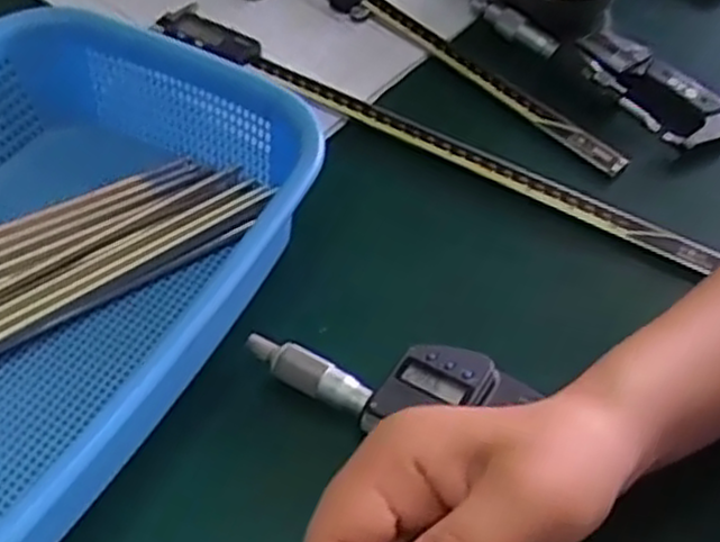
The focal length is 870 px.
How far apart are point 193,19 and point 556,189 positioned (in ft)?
0.83

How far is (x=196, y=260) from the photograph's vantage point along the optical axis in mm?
454

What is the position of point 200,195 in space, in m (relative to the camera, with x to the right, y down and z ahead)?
(-0.086, -0.041, 0.473)

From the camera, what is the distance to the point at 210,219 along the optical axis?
459 millimetres

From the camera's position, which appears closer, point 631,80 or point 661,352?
point 661,352

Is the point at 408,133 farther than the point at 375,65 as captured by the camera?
No

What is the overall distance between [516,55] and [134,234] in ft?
0.84

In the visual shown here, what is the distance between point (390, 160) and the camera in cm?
50.5

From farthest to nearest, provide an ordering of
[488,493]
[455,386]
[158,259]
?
[158,259]
[455,386]
[488,493]

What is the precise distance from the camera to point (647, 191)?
19.02 inches

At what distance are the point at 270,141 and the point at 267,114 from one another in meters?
0.02

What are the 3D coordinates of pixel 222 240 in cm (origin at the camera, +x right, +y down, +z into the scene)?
(-7.2, -1.6, 45.7)

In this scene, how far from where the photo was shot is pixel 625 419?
26.9cm

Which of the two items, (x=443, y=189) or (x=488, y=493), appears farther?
(x=443, y=189)

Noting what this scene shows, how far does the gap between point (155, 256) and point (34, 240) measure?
59 mm

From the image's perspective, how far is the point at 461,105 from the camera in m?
0.52

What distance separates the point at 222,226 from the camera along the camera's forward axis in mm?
457

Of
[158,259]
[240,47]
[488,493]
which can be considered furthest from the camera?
[240,47]

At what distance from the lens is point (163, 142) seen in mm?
492

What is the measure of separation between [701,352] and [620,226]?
0.16 m

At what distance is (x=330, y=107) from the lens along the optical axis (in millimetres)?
523

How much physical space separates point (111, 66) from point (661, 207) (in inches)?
12.11

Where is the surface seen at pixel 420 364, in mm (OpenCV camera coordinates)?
(28, 44, 401)
